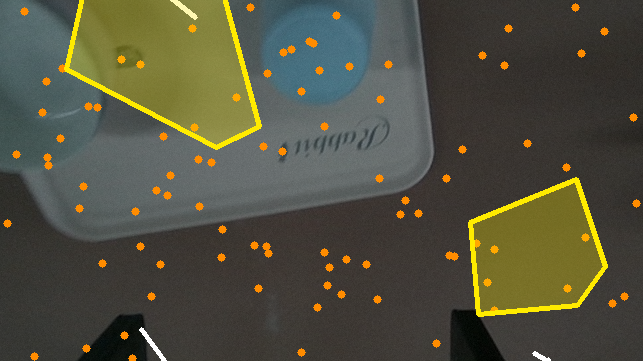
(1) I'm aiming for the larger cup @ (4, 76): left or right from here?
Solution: left
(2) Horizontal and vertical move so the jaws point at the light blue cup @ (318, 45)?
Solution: right by 0.1 inches, up by 3.7 inches
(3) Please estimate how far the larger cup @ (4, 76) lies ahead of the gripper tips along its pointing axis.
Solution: 7.2 inches
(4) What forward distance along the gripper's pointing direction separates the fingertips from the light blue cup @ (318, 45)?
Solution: 4.1 inches
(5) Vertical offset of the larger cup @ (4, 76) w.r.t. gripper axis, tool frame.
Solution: up by 3.1 inches
